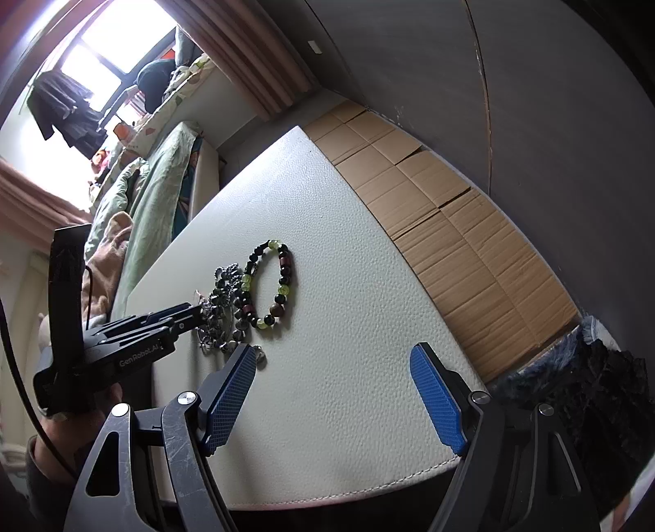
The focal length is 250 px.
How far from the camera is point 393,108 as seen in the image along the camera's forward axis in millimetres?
748

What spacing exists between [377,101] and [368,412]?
1080 millimetres

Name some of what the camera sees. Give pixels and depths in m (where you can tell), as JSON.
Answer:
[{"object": "bead bracelet", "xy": [269, 285]}, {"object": "table", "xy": [347, 327], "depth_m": 0.146}]

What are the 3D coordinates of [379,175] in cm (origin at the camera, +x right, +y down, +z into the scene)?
(16.1, -35.5, 78.4)

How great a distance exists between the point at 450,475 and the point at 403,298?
0.100m

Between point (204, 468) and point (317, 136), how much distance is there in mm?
1275

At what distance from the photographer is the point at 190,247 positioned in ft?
0.969

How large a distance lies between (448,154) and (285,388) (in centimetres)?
77.4

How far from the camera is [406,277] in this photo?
0.137m

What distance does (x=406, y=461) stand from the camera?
0.098 metres

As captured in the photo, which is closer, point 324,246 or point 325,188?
point 324,246

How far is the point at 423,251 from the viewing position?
0.613m

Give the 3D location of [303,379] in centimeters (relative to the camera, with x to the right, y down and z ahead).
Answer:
(-1.7, 6.0, 14.7)

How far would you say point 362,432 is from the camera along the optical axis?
115 mm

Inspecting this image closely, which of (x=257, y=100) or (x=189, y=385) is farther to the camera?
(x=257, y=100)

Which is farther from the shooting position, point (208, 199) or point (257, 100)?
point (257, 100)

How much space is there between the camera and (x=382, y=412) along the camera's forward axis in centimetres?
11.5

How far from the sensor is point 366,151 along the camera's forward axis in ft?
2.837
